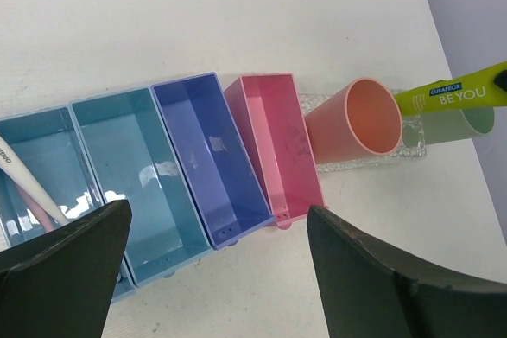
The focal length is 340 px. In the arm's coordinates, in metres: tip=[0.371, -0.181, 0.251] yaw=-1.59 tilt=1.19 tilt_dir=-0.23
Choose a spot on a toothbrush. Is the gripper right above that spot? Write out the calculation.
Toothbrush: pixel (8, 165)
Where the gripper would land: (124, 237)
Error right in the picture ≈ -0.104 m
Error up in the picture ≈ 0.048 m
Picture right, in the arm's axes = (cos(yaw), sin(yaw)) = (cos(-1.59), sin(-1.59)) = (-0.019, -1.000)
Picture up, in the arm's axes = (-sin(yaw), cos(yaw)) = (1.000, -0.019)
Move = error right × picture right + error up × picture up = -0.104 × (-0.019, -1.000) + 0.048 × (1.000, -0.019) = (0.050, 0.103) m
Target = tip + move = (0.371, -0.181) + (0.050, 0.103) = (0.421, -0.078) m
Distance to move = √(0.050² + 0.103²) = 0.114 m
Lined up (within 0.02 m)? 0.114 ≥ 0.02, so no
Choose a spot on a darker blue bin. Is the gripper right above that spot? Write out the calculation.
Darker blue bin: pixel (204, 155)
Where the gripper would land: (124, 237)
Error right in the picture ≈ 0.084 m
Error up in the picture ≈ 0.101 m
Picture right, in the arm's axes = (cos(yaw), sin(yaw)) = (cos(-1.59), sin(-1.59)) = (-0.019, -1.000)
Picture up, in the arm's axes = (-sin(yaw), cos(yaw)) = (1.000, -0.019)
Move = error right × picture right + error up × picture up = 0.084 × (-0.019, -1.000) + 0.101 × (1.000, -0.019) = (0.099, -0.086) m
Target = tip + move = (0.371, -0.181) + (0.099, -0.086) = (0.470, -0.267) m
Distance to move = √(0.099² + (-0.086)²) = 0.131 m
Lined up (within 0.02 m)? 0.131 ≥ 0.02, so no
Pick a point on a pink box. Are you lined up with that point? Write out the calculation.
Pink box: pixel (278, 146)
Where the gripper would land: (124, 237)
Error right in the picture ≈ 0.182 m
Error up in the picture ≈ 0.123 m
Picture right, in the arm's axes = (cos(yaw), sin(yaw)) = (cos(-1.59), sin(-1.59)) = (-0.019, -1.000)
Picture up, in the arm's axes = (-sin(yaw), cos(yaw)) = (1.000, -0.019)
Move = error right × picture right + error up × picture up = 0.182 × (-0.019, -1.000) + 0.123 × (1.000, -0.019) = (0.120, -0.184) m
Target = tip + move = (0.371, -0.181) + (0.120, -0.184) = (0.491, -0.365) m
Distance to move = √(0.120² + (-0.184)²) = 0.220 m
Lined up (within 0.02 m)? 0.220 ≥ 0.02, so no
